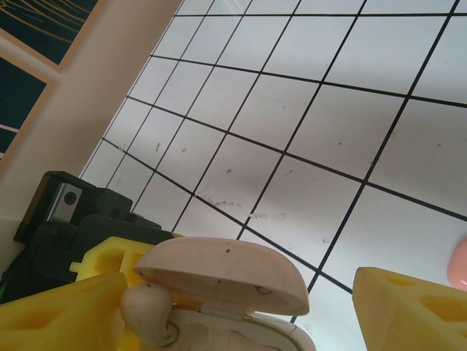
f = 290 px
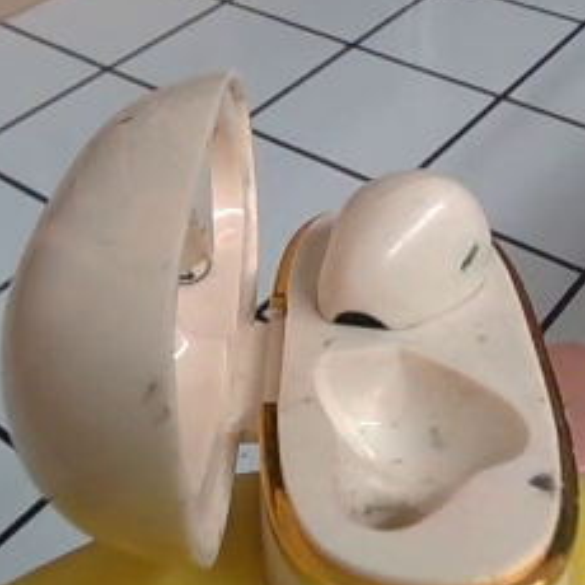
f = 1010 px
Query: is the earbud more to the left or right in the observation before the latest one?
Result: left
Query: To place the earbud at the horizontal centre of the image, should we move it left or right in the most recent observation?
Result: left
